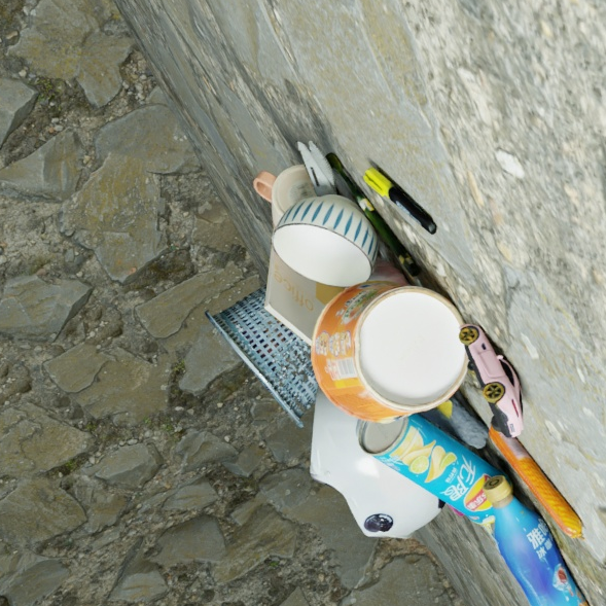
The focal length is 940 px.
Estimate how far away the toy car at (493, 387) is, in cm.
85.7
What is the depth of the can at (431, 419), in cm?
118.9
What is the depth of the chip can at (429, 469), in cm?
109.1
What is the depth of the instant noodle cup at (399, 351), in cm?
94.7
